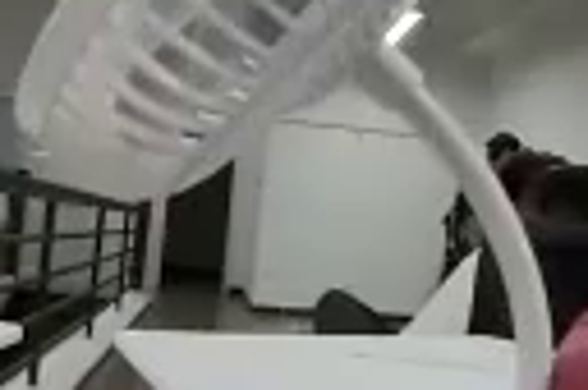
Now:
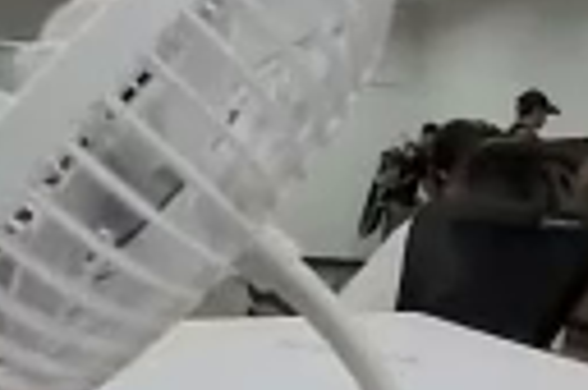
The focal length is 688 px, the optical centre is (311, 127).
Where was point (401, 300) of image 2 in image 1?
[472, 323]
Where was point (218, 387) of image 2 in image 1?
[295, 387]
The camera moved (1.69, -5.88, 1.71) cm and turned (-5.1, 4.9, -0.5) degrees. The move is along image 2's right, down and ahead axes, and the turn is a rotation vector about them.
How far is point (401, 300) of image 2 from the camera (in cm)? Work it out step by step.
Match in image 1: (472, 323)
Lens distortion: too large to triangulate
Depth ≈ 124.5 cm
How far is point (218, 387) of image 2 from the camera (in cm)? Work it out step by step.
Match in image 1: (295, 387)
Lens distortion: too large to triangulate
Depth ≈ 63.4 cm
